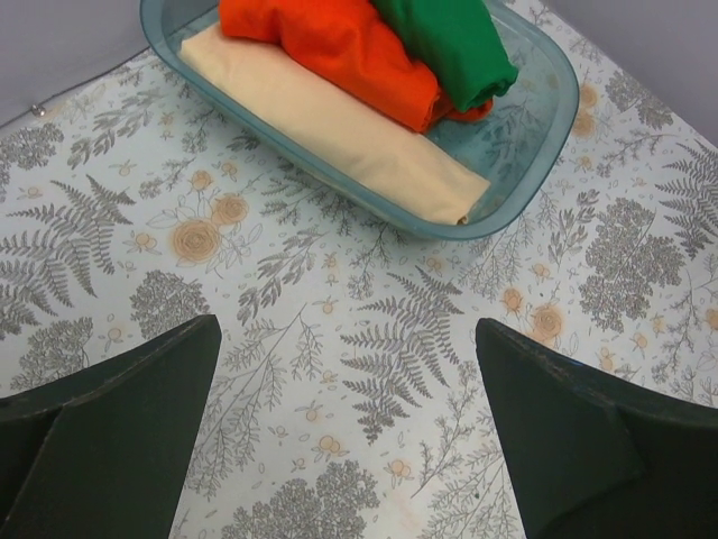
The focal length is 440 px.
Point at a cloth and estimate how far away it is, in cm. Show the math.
Pixel: (395, 162)
Edges: (191, 37), (471, 208)
Span in pixels = √((471 - 191)² + (208 - 37)²) = 328 px
Physical span ≈ 27.2 cm
Distance = focal length · physical span / span in pixels = 440 · 27.2 / 328 = 36.5 cm
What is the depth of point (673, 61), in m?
0.521
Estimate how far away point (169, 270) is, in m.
0.366
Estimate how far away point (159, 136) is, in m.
0.400
